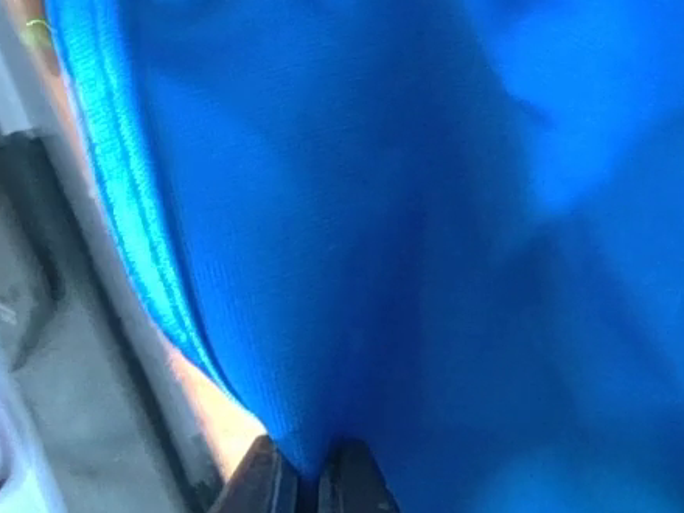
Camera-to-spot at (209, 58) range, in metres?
0.127
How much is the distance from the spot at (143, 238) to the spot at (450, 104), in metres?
0.043
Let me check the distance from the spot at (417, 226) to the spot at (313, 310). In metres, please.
0.018
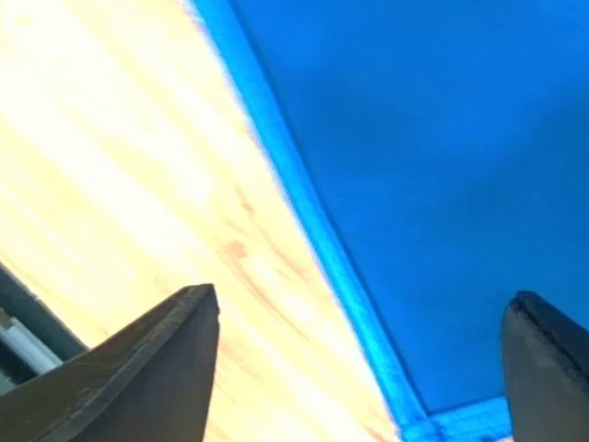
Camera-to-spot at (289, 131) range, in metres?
0.196
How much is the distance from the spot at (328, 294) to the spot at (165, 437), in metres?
0.101
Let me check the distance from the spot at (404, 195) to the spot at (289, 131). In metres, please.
0.034
